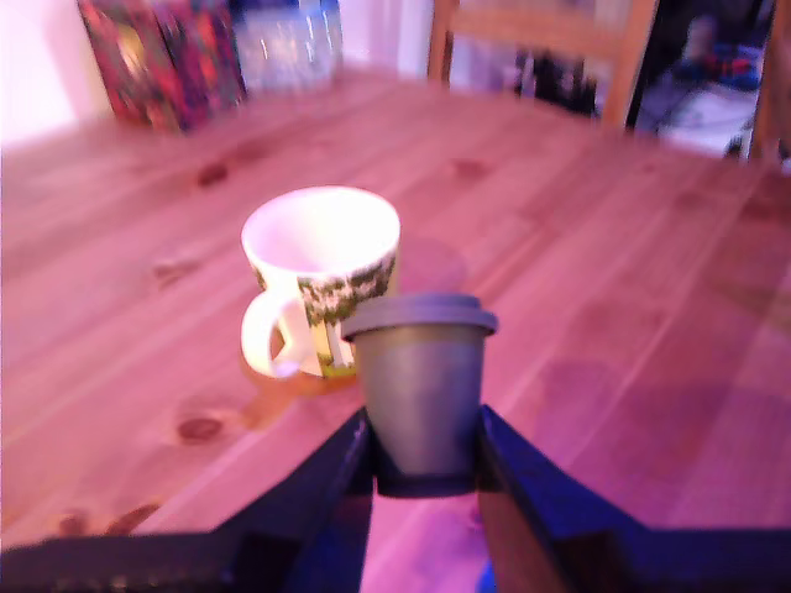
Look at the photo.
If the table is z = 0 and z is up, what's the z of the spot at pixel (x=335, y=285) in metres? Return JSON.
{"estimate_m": 0.071}
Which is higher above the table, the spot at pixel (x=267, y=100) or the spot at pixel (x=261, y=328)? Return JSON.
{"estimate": "spot at pixel (x=261, y=328)"}
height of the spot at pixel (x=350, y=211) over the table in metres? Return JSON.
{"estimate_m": 0.068}
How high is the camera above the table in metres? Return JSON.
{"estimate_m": 0.241}
